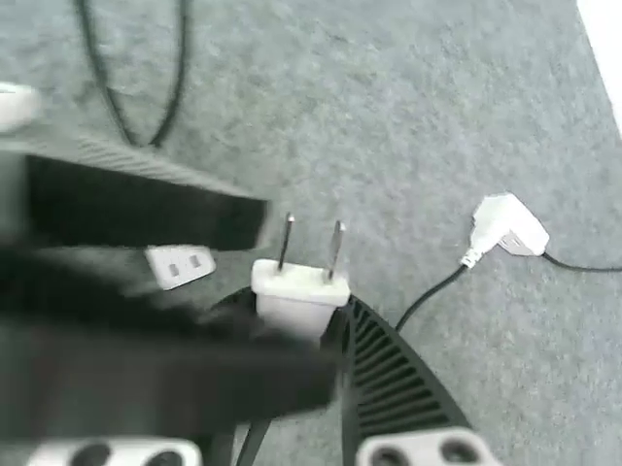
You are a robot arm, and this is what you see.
What distance is point (119,226) from the camera at? [centimeters]
Answer: 10.6
How far from point (473,243) is point (119,226)? [centimeters]
Answer: 26.0
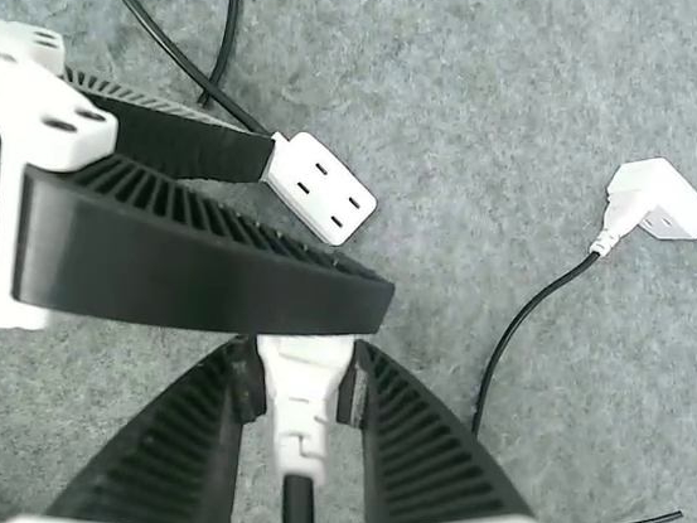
What distance is point (29,320) from the camera at? [centimeters]
Answer: 9.5
How far from point (469,23) is point (543,137)? [centimeters]
Answer: 7.3
